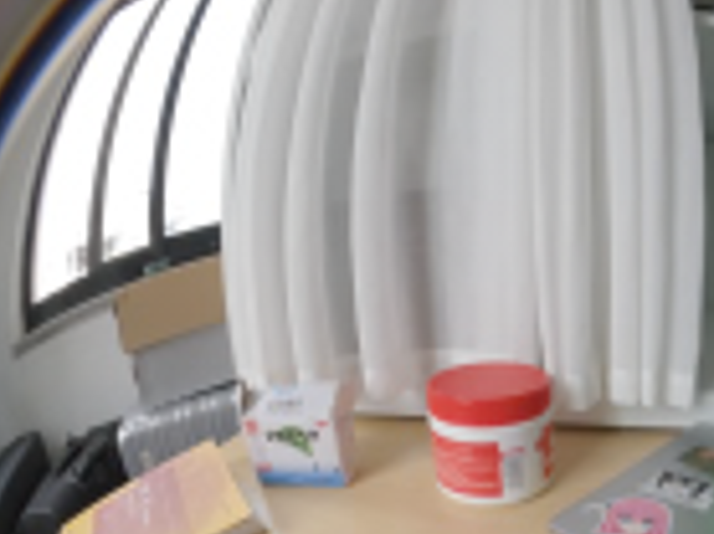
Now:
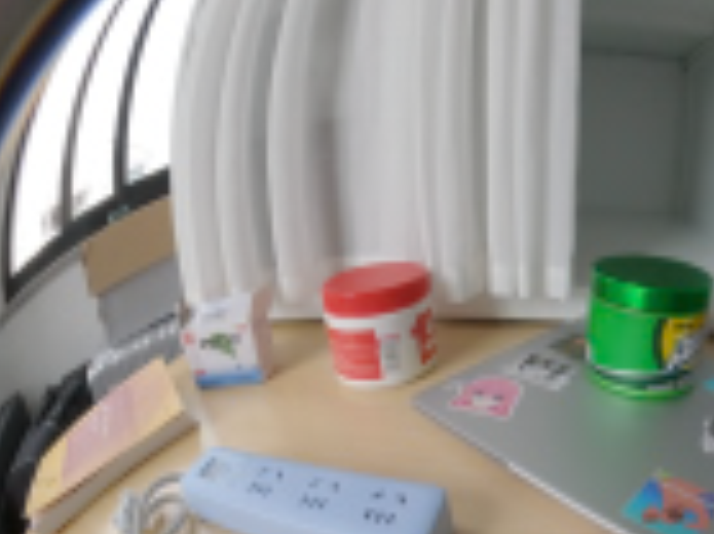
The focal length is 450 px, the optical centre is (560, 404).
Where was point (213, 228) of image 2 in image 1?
[278, 301]
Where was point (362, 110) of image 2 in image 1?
[458, 184]
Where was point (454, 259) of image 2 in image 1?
[578, 364]
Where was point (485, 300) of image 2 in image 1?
[604, 407]
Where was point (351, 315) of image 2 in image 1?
[466, 424]
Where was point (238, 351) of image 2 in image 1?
[316, 449]
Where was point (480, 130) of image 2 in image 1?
[601, 220]
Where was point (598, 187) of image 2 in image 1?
hidden
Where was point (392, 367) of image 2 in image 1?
[515, 483]
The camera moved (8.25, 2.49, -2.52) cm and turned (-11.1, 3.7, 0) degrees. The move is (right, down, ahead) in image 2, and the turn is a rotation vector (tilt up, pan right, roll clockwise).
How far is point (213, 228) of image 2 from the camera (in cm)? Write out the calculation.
Same point in image 1: (278, 301)
Lens distortion: too large to triangulate
Estimated depth ≈ 34.2 cm
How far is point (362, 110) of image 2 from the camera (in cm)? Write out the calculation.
Same point in image 1: (458, 184)
Lens distortion: too large to triangulate
Estimated depth ≈ 34.4 cm
